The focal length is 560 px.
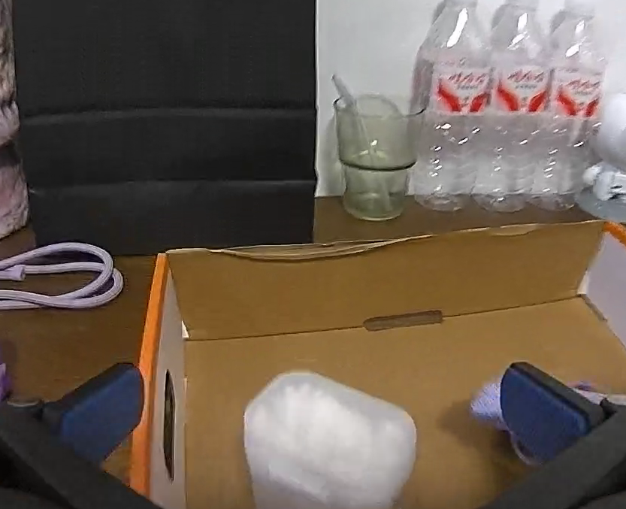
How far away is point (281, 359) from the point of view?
37.0cm

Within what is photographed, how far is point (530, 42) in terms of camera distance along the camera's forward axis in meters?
0.496

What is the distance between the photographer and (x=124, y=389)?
0.127 metres

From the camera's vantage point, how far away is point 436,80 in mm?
500

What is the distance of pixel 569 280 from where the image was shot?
0.416 m

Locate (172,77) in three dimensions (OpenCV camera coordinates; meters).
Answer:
(-0.113, -0.140, 0.425)

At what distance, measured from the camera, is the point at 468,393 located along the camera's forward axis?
13.47 inches

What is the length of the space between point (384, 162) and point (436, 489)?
33.9 centimetres

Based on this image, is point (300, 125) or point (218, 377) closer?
point (218, 377)

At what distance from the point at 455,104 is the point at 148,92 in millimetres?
279

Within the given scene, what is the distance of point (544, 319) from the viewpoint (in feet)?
1.332

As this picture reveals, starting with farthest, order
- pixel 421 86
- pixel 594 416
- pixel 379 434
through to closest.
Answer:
pixel 421 86, pixel 379 434, pixel 594 416

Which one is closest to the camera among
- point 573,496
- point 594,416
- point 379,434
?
point 573,496

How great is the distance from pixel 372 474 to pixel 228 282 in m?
0.190

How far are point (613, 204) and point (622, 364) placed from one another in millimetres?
277

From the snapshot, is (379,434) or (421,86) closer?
(379,434)

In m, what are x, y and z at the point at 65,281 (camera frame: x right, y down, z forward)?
(-0.209, 0.024, 0.442)

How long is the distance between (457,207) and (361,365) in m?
0.272

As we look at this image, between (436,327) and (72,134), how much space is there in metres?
0.331

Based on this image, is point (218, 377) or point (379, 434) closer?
point (379, 434)

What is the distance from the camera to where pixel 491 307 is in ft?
1.356

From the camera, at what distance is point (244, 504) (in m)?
0.272

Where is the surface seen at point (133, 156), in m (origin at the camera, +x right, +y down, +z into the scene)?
(-0.151, -0.082, 0.450)
